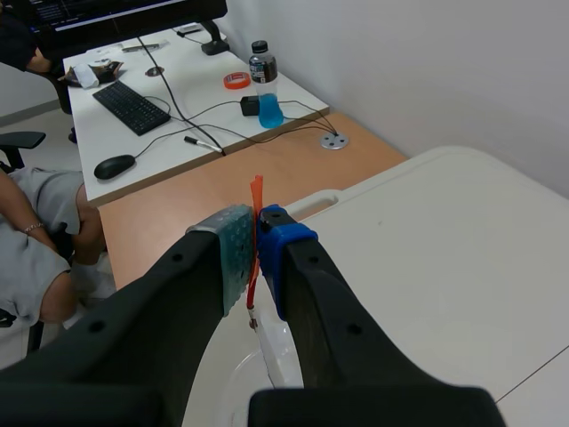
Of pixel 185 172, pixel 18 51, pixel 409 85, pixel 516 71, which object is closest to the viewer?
pixel 516 71

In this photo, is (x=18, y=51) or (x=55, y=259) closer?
(x=55, y=259)

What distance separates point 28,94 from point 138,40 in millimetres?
1646

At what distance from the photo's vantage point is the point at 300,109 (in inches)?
39.90

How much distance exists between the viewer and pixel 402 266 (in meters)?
0.38

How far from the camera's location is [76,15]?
101.6cm

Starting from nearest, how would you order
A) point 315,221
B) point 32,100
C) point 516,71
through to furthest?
point 315,221 → point 516,71 → point 32,100

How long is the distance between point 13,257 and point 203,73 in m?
0.84

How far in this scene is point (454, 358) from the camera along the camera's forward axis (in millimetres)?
309

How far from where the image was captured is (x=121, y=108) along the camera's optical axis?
3.652ft

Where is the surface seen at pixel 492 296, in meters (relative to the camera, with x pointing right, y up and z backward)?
(0.203, -0.086, -0.345)

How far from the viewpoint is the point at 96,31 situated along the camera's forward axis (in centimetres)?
106.4

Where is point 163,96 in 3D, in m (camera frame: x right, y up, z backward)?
(-0.425, 0.387, -1.167)

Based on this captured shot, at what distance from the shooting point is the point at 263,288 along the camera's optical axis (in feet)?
1.23

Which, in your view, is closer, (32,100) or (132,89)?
(132,89)

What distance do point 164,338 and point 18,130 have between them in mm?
3241

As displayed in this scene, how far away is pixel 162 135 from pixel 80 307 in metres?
0.60

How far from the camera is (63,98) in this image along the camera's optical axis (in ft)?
7.12

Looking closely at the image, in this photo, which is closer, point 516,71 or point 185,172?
point 516,71

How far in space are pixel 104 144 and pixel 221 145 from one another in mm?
358

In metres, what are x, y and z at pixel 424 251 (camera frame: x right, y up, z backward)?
(0.152, -0.045, -0.390)

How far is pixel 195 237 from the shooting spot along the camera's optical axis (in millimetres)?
98

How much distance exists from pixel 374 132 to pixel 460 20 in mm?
365
